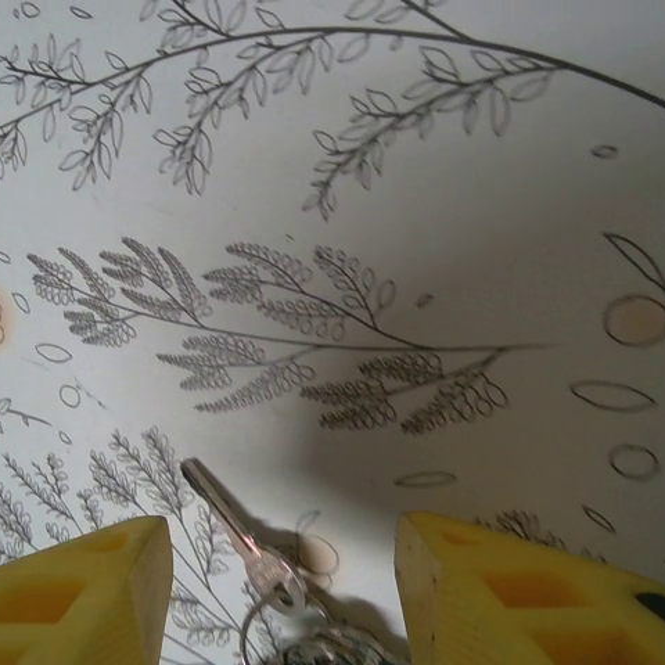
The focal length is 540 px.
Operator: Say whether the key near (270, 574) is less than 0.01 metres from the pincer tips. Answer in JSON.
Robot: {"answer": false}
